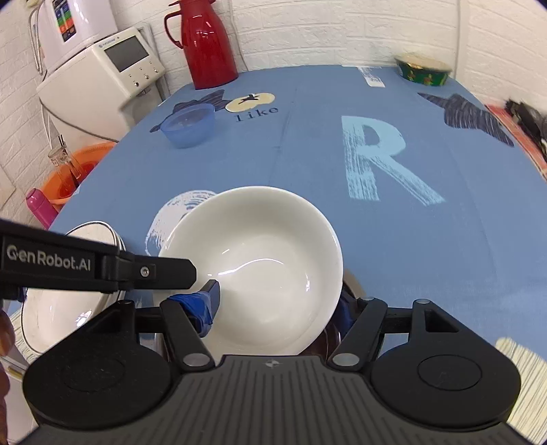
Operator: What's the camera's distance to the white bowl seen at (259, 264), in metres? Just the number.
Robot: 0.152
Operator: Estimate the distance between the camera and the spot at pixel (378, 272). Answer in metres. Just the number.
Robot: 0.207
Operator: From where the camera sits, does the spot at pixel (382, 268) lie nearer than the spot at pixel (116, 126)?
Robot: Yes.
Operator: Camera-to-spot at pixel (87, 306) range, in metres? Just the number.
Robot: 0.218
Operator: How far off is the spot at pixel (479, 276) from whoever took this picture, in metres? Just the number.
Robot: 0.179
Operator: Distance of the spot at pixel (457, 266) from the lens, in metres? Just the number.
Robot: 0.192
